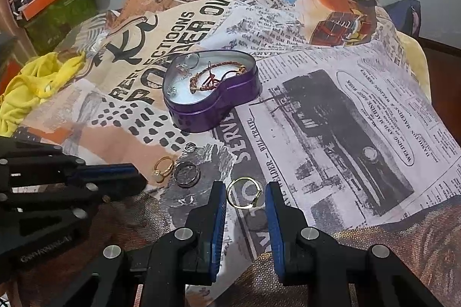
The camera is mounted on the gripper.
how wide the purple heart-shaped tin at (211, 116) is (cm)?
A gripper closing on the purple heart-shaped tin at (211, 116) needs an opening of about 9.5 centimeters.
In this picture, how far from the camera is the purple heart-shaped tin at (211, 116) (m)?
The purple heart-shaped tin at (211, 116) is at a depth of 0.211 meters.
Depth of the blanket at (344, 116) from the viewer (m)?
Looking through the camera, the blanket at (344, 116) is about 0.204 meters away.
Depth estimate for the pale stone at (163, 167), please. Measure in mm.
In this image, the depth of the pale stone at (163, 167) is roughly 192 millimeters.
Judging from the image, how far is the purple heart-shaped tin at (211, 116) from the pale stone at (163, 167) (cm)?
Measured point to point, the purple heart-shaped tin at (211, 116) and the pale stone at (163, 167) are 6.2 centimeters apart.
